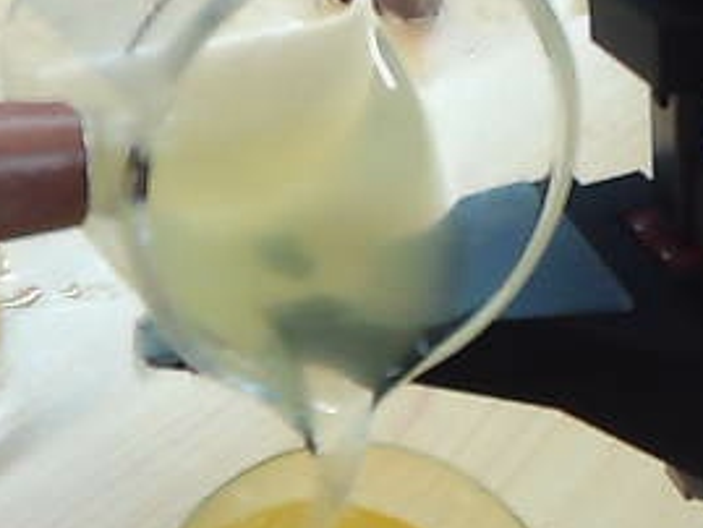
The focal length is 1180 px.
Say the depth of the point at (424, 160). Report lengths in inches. 5.8in, roughly.
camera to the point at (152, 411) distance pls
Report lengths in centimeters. It's roughly 40.7cm from the lens.
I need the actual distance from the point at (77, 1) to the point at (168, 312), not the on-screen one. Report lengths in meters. Roughly 0.037m in a straight line.
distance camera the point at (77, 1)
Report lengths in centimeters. Close to 13.8cm.
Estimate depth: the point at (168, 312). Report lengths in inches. Roughly 5.4in.
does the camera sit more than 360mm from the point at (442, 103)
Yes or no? No.
